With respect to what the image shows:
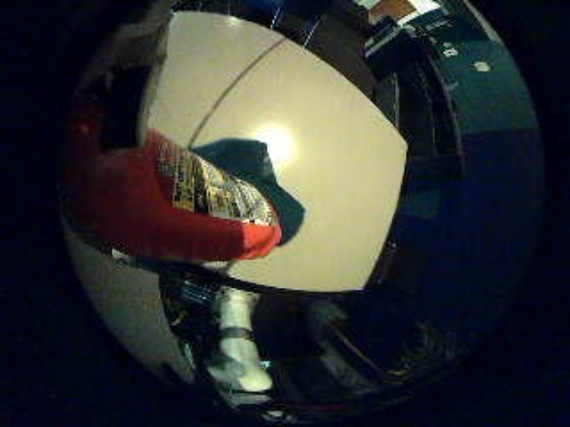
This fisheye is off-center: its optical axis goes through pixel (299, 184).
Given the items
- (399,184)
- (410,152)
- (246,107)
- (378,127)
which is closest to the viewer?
(246,107)

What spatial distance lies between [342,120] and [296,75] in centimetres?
23.0

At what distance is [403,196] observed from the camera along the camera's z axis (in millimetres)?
1358

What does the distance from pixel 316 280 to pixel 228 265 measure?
288 mm

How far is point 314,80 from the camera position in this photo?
41.6 centimetres

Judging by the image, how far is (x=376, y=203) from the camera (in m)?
0.510

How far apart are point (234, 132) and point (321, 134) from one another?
0.858 feet

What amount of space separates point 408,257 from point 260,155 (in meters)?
1.620

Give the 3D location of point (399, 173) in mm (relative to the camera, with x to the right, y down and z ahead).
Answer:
(502, -31, 596)

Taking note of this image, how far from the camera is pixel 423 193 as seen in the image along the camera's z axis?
3.697 feet

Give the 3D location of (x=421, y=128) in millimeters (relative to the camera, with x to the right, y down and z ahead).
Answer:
(1162, -496, 976)

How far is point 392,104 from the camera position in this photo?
4.292 ft

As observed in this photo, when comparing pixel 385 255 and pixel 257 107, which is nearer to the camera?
pixel 257 107

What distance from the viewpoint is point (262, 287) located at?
3.499ft

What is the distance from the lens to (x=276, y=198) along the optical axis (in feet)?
1.058

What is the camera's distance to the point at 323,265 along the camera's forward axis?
40.1 centimetres

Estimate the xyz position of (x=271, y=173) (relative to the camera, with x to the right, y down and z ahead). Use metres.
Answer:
(-0.078, -0.015, 0.326)

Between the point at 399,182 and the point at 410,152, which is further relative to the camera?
the point at 410,152

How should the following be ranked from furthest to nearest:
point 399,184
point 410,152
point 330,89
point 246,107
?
point 410,152 → point 399,184 → point 330,89 → point 246,107

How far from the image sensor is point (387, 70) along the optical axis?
1.558m

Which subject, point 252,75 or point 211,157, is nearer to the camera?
point 211,157

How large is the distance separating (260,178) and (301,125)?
0.705 feet

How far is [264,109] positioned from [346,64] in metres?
2.160
